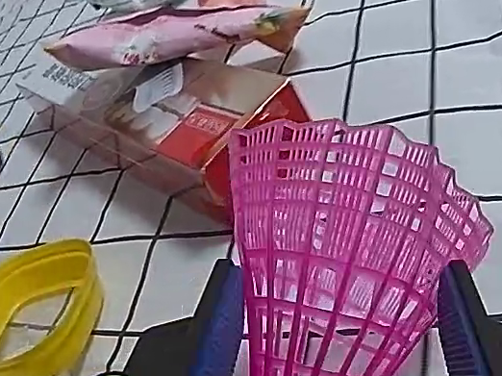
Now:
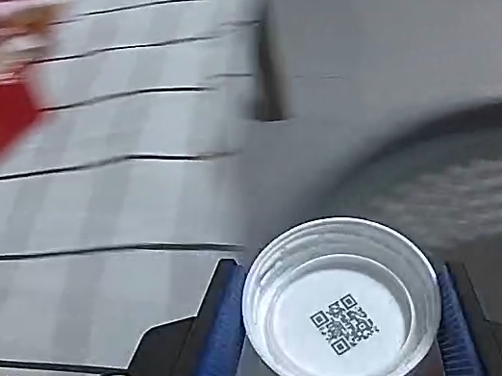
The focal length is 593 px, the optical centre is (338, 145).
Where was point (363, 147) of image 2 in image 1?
out of view
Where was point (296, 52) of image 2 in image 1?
hidden
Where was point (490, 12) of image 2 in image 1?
out of view
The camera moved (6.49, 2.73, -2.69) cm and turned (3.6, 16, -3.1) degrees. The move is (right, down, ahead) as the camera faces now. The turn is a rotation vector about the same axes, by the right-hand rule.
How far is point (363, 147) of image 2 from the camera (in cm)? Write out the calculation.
In image 1: out of view, so can't triangulate
Depth by eye ≈ 26.1 cm
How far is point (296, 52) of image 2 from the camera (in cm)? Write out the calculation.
In image 1: hidden, so can't triangulate
Depth by eye ≈ 164.2 cm
